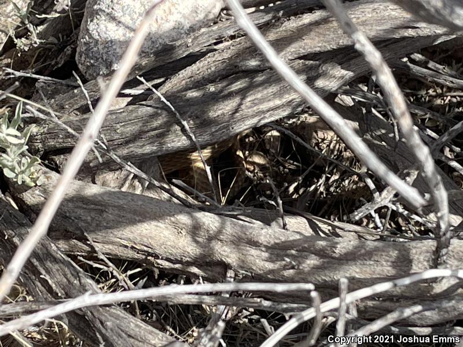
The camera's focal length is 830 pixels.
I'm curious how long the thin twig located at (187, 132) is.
6.3 inches

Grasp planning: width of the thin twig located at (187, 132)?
0.2 inches

